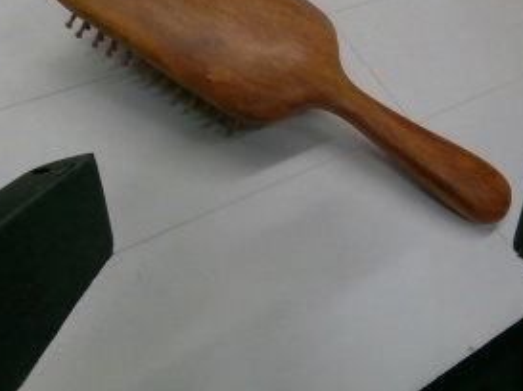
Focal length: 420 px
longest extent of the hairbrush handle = 10.1 centimeters.
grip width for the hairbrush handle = 2.1 centimeters.
